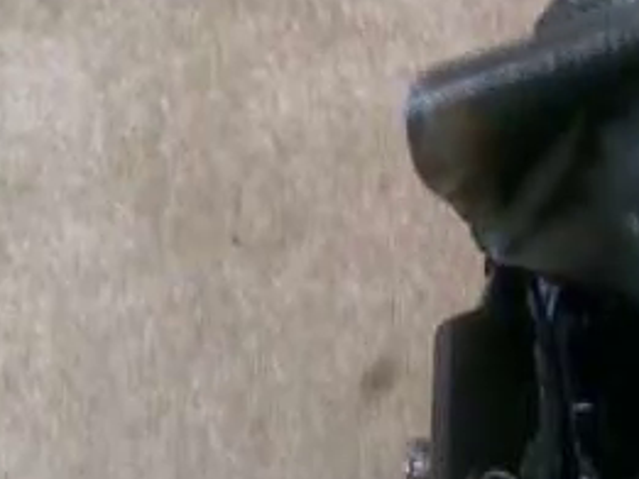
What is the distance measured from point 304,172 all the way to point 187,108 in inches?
2.80

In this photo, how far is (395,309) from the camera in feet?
1.246

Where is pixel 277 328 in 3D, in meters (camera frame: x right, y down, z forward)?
(-0.017, 0.032, 0.379)

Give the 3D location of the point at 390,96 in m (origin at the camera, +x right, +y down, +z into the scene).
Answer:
(0.041, -0.059, 0.442)

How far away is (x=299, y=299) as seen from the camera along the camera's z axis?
38.5 centimetres

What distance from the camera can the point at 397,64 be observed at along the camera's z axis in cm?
45.3

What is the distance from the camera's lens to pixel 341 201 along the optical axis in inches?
16.17

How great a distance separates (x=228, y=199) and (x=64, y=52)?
0.122 m

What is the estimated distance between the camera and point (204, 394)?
0.365 metres

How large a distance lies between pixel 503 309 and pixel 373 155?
0.991ft

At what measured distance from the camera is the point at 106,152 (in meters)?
0.432

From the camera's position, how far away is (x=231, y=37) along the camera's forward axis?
468 millimetres

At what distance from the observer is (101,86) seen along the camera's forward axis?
17.87 inches

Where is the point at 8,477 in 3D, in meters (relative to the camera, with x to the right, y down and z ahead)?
(-0.126, 0.075, 0.351)

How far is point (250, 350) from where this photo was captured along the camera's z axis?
0.374 meters
